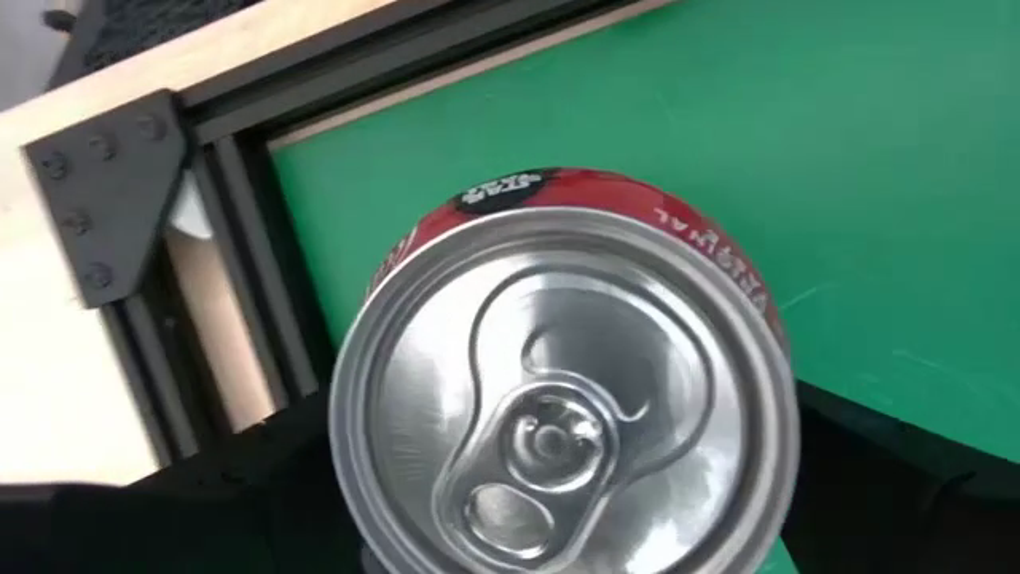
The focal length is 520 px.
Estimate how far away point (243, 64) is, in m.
0.189
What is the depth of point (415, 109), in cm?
19.8
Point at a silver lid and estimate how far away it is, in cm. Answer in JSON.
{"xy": [603, 335], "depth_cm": 7.0}
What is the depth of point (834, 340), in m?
0.181
